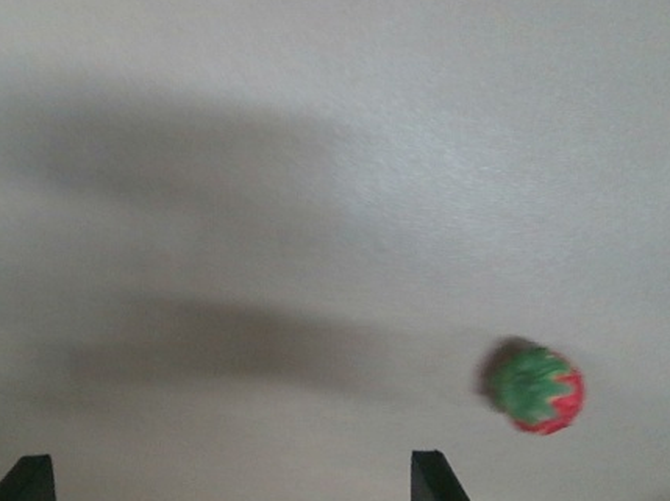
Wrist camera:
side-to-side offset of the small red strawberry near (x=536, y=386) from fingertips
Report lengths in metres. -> 0.109 to the right
